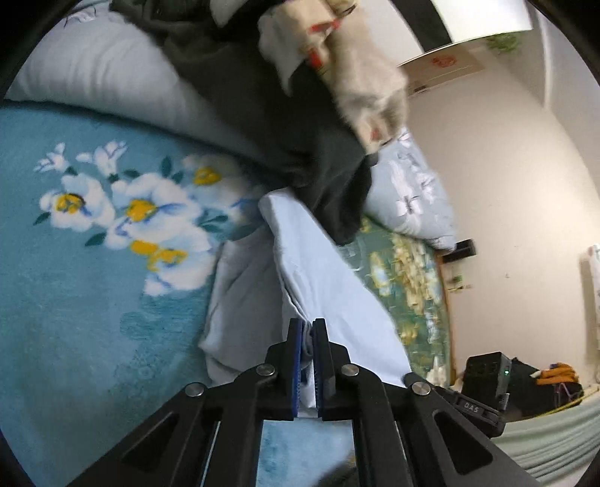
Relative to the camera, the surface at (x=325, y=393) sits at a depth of 2.9 inches.
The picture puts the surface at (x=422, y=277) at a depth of 25.6 inches.
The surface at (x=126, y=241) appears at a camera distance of 5.1 inches.
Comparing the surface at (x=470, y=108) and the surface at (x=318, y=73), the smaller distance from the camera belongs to the surface at (x=318, y=73).
